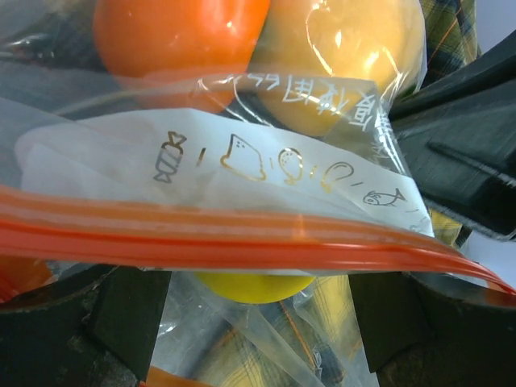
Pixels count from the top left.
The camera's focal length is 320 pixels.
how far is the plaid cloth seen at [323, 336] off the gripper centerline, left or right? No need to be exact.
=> 5 cm to the right
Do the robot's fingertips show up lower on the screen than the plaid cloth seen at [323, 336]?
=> no
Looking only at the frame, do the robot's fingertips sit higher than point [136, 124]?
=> no
